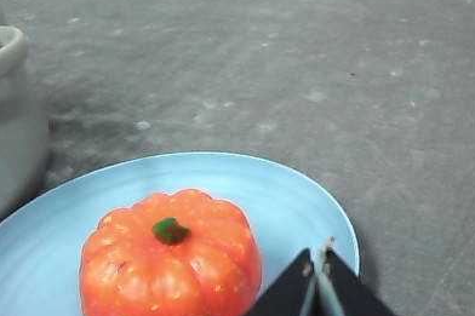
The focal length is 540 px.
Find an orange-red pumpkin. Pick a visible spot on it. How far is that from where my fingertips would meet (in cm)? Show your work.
Where the fingertips would meet: at (317, 262), depth ≈ 13.4 cm
Orange-red pumpkin: at (171, 274), depth ≈ 22.4 cm
Ahead = object depth − fingertip depth = 22.4 − 13.4 = 9.0 cm
Right of the fingertips ≈ -6.0 cm
Down from the fingertips ≈ 2.2 cm
Straight-line distance = √(ahead² + right² + down²) = √(9.0² + (-6.0)² + 2.2²) = 11.0 cm
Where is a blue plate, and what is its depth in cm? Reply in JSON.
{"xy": [5, 305], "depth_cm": 27.7}
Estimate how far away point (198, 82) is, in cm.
50.6
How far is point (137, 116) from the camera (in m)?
0.45
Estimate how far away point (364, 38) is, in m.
0.59
